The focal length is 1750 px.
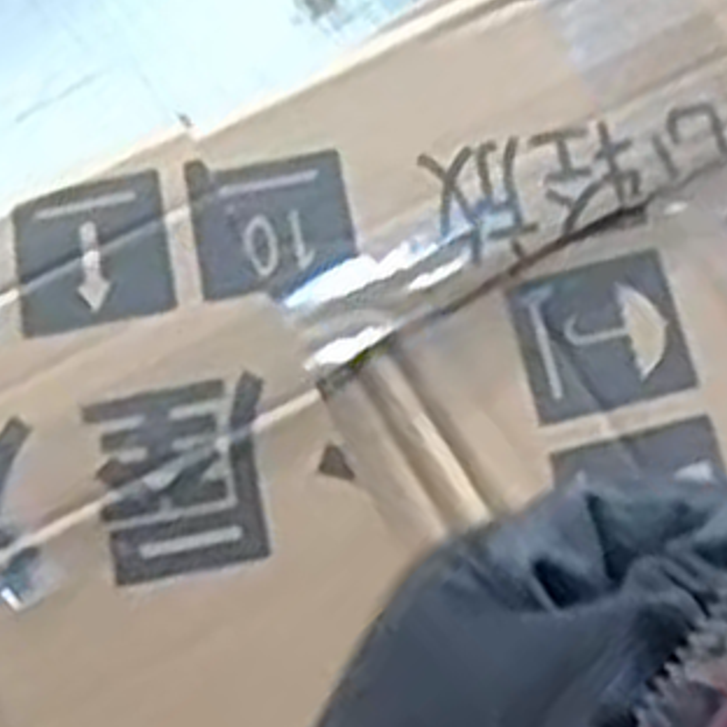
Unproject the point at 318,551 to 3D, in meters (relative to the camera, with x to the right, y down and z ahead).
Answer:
(-0.011, 0.047, 0.447)

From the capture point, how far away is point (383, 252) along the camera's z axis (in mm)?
473

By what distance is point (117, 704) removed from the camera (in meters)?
0.438

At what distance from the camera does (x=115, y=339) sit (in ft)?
1.541

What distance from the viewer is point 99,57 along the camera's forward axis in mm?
643

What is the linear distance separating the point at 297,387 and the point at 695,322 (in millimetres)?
107

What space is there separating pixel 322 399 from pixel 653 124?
120 millimetres

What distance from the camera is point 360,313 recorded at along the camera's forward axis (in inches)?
18.37

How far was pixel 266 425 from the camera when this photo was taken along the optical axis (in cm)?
45.7

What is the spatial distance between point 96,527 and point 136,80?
0.238 m

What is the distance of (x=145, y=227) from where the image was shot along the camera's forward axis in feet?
1.580

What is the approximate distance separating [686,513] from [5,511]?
200mm

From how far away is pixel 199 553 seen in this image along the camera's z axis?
0.447 m

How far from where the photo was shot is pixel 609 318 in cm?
46.6

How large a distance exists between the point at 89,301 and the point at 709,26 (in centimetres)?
19.2

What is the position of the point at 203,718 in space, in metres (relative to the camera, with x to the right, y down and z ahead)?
(-0.038, 0.085, 0.435)

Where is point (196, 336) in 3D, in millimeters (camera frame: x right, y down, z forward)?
(-44, -7, 467)

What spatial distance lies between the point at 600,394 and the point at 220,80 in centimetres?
24.1
